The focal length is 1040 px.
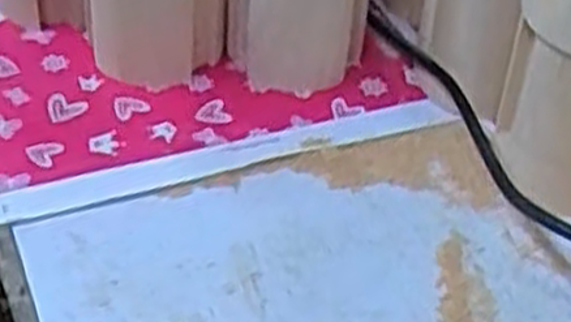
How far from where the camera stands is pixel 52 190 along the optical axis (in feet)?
1.71

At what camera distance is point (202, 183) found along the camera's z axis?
0.53 m

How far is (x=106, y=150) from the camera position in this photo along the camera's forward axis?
547 millimetres

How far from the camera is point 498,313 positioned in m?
0.48

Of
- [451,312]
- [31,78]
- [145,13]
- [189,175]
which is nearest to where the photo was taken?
[451,312]

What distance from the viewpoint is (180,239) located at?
501 mm

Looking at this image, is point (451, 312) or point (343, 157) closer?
point (451, 312)

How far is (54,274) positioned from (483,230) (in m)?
0.21

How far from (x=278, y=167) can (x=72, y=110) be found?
12.1 cm

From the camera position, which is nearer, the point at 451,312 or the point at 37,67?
the point at 451,312

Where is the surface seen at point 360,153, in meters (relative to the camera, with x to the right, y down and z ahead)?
(0.041, -0.004, 0.562)

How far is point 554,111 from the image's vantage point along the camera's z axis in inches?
19.82

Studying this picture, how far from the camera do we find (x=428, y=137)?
1.889 ft

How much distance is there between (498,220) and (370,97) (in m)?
0.11

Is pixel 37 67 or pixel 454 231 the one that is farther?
pixel 37 67

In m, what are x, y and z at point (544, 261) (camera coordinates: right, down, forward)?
(0.127, 0.049, 0.511)

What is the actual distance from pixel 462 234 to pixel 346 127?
0.09 metres

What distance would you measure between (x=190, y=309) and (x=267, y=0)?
0.637 ft

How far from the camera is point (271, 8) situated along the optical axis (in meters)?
0.58

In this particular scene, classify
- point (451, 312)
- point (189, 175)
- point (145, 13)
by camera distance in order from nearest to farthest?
point (451, 312) < point (189, 175) < point (145, 13)

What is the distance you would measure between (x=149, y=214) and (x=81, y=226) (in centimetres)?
3.4

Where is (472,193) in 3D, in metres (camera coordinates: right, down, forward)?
(0.098, 0.017, 0.544)

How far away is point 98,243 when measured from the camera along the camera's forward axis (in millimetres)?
498
